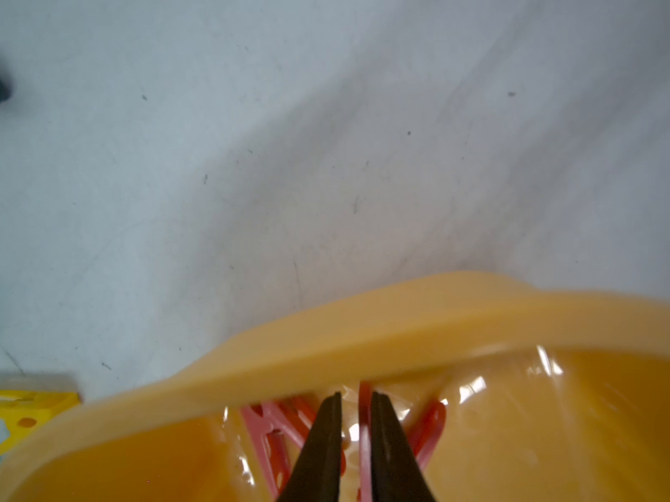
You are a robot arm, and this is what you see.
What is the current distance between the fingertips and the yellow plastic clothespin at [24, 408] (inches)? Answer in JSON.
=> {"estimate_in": 5.8}
